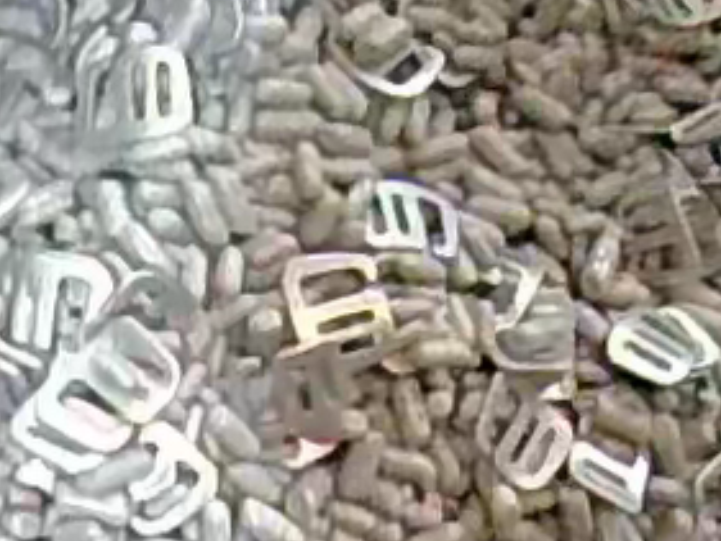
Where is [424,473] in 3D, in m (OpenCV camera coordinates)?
(0.018, 0.057, 0.434)

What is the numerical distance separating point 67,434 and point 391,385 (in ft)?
0.309

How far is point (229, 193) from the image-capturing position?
42.4 centimetres

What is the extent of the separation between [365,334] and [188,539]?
7.1 centimetres

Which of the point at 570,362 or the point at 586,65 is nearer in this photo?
the point at 570,362

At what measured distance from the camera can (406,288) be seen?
0.424 metres

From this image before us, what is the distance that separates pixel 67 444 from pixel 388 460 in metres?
0.094

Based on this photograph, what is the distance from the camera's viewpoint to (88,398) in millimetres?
392

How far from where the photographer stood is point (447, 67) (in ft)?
1.524

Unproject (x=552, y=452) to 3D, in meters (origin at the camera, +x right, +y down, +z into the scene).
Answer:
(0.056, 0.053, 0.444)

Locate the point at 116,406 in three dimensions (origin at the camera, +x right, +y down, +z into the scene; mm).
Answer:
(-60, 34, 387)

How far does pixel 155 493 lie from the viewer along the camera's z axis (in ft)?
1.306

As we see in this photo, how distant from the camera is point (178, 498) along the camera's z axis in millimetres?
399

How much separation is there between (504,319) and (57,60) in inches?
6.01

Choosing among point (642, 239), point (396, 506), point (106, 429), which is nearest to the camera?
point (106, 429)

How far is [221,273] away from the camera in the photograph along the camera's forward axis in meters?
0.418

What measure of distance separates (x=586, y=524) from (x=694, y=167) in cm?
13.2

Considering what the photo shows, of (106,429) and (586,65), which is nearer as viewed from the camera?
(106,429)

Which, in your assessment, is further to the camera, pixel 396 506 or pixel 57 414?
pixel 396 506

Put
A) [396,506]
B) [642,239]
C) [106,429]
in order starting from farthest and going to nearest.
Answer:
1. [642,239]
2. [396,506]
3. [106,429]

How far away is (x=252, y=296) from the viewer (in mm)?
417

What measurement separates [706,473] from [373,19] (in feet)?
0.553

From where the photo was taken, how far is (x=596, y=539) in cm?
44.9
